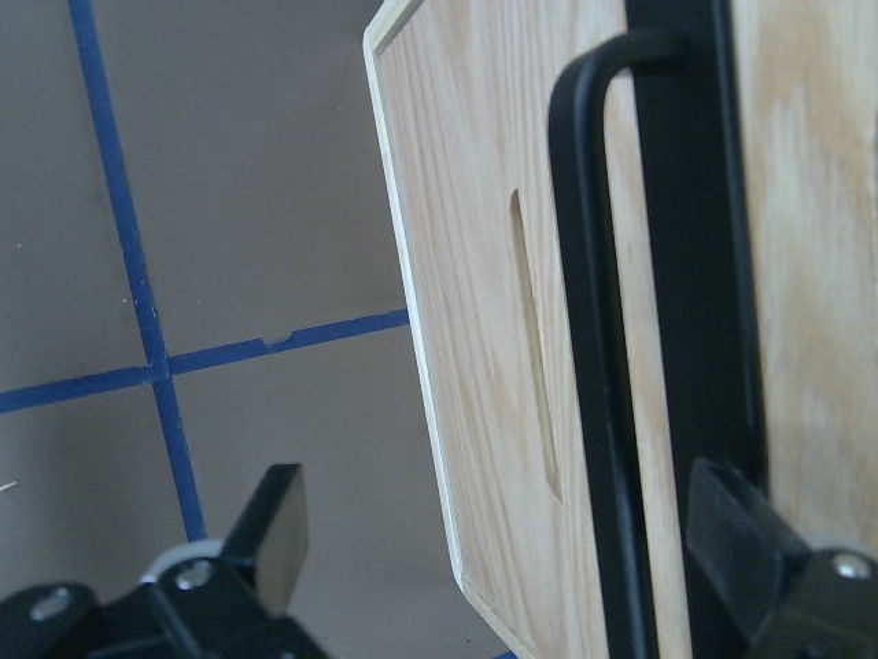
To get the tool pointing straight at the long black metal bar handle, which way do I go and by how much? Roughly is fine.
1 in right and 3 in up
